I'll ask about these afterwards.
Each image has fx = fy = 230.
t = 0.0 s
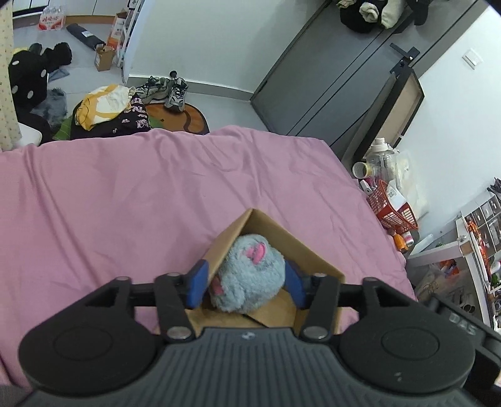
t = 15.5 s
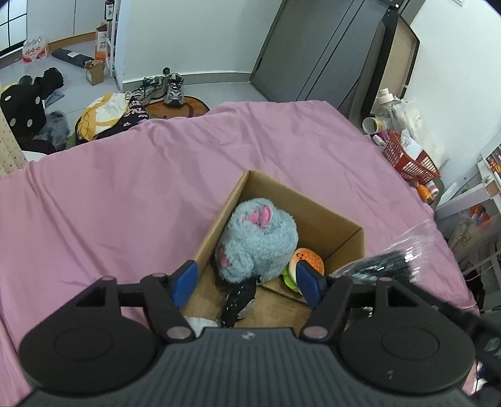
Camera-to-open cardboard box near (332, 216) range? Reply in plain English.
In this image, the depth of the open cardboard box near (332, 216) is roughly 25.4cm.

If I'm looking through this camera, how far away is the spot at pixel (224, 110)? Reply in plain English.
Relative to the camera, the spot at pixel (224, 110) sits at a depth of 45.9cm.

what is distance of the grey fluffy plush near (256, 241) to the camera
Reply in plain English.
The grey fluffy plush near (256, 241) has a depth from the camera of 22.7cm.

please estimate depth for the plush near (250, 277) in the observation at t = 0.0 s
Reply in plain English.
Relative to the camera, the plush near (250, 277) in the observation at t = 0.0 s sits at a depth of 24.0cm.

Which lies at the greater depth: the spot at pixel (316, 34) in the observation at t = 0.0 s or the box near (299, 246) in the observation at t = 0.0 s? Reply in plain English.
Of the spot at pixel (316, 34) in the observation at t = 0.0 s and the box near (299, 246) in the observation at t = 0.0 s, the more remote from the camera is the spot at pixel (316, 34) in the observation at t = 0.0 s.

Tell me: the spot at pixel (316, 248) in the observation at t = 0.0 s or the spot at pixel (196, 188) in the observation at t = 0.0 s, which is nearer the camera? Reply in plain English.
Comparing the spot at pixel (316, 248) in the observation at t = 0.0 s and the spot at pixel (196, 188) in the observation at t = 0.0 s, the smaller distance from the camera belongs to the spot at pixel (196, 188) in the observation at t = 0.0 s.

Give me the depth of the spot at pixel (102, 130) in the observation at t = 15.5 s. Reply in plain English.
The spot at pixel (102, 130) in the observation at t = 15.5 s is at a depth of 72.0cm.

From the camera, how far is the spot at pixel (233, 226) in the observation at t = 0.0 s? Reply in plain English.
The depth at the spot at pixel (233, 226) in the observation at t = 0.0 s is 25.8cm.

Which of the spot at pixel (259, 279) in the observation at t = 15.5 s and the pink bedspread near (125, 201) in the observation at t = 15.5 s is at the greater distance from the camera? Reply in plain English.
Of the spot at pixel (259, 279) in the observation at t = 15.5 s and the pink bedspread near (125, 201) in the observation at t = 15.5 s, the one with the larger depth is the pink bedspread near (125, 201) in the observation at t = 15.5 s.

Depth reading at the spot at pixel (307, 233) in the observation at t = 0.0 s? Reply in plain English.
The distance from the camera to the spot at pixel (307, 233) in the observation at t = 0.0 s is 42.7cm.

